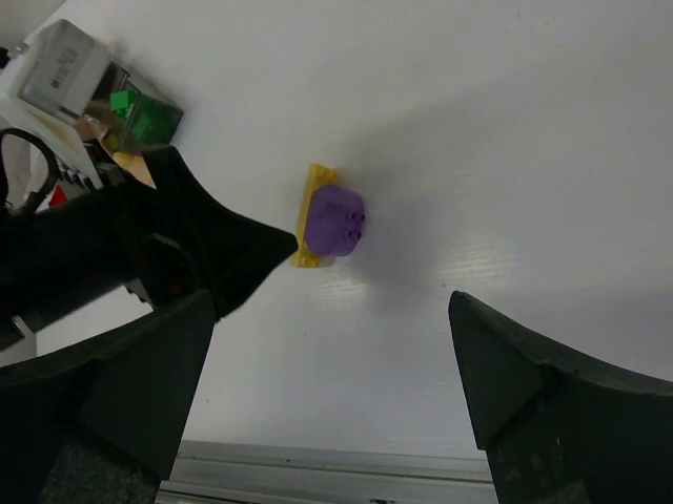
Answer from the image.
Operator: is the camera less than 20cm away from the surface at (73, 450)
Robot: Yes.
Operator: In this photo, does the surface at (311, 22) lie less than 20cm from the point the shot was taken from?
Robot: No.
Operator: depth from camera for the surface at (584, 250)
Robot: 28.5cm.
Operator: Range to the surface at (457, 134)?
Robot: 33.4cm.
